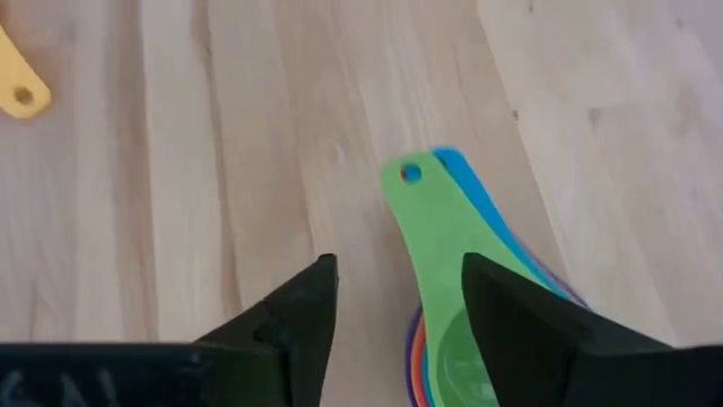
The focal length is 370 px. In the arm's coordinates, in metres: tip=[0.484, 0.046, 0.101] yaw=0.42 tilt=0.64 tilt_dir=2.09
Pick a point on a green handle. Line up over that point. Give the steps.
Green handle: at (435, 244)
Where the gripper would land: (394, 288)
Gap right in the image ≈ 0.016 m
Gap up in the image ≈ 0.015 m
Image right, in the arm's axes = (cos(yaw), sin(yaw)) = (cos(0.42), sin(0.42)) = (0.913, 0.408)
Image up, in the arm's axes = (-sin(yaw), cos(yaw)) = (-0.408, 0.913)
Move = gap right × image right + gap up × image up = 0.016 × (0.913, 0.408) + 0.015 × (-0.408, 0.913) = (0.008, 0.020) m
New position = tip + move = (0.484, 0.046) + (0.008, 0.020) = (0.492, 0.066) m
Length of the move = √(0.008² + 0.020²) = 0.022 m
Lined up already (within 0.02 m)? 0.022 ≥ 0.02, so no
